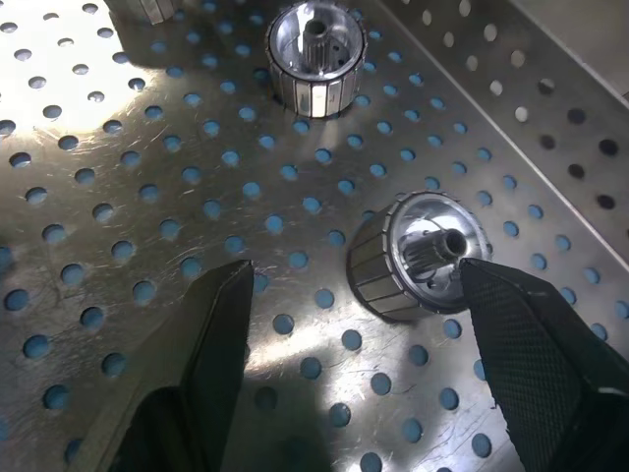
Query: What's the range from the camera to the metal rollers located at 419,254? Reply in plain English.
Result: It's roughly 10.6 centimetres from the lens.
